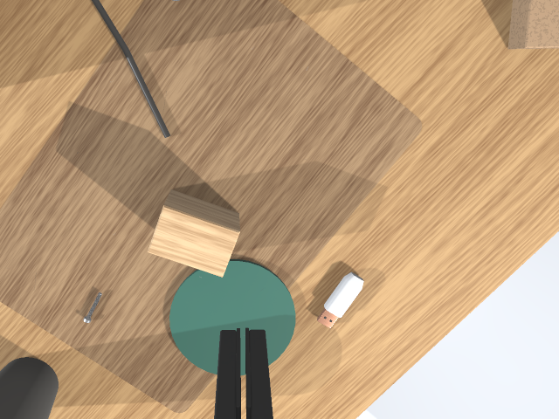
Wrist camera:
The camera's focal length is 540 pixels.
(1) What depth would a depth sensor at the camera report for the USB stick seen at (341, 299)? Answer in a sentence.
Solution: Its depth is about 16 in.
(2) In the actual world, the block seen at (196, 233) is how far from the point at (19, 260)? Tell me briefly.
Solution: Somewhere around 6 in.
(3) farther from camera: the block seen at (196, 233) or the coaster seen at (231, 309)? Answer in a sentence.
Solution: My answer is the coaster.
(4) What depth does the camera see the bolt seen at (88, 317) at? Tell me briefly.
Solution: Roughly 16 in.
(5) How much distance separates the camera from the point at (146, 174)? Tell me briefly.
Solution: 15 in, roughly.
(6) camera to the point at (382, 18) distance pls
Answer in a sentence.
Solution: It's 15 in away.
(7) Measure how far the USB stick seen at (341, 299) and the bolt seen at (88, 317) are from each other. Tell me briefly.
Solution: About 8 in, straight-line.
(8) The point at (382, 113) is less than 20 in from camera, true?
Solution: yes
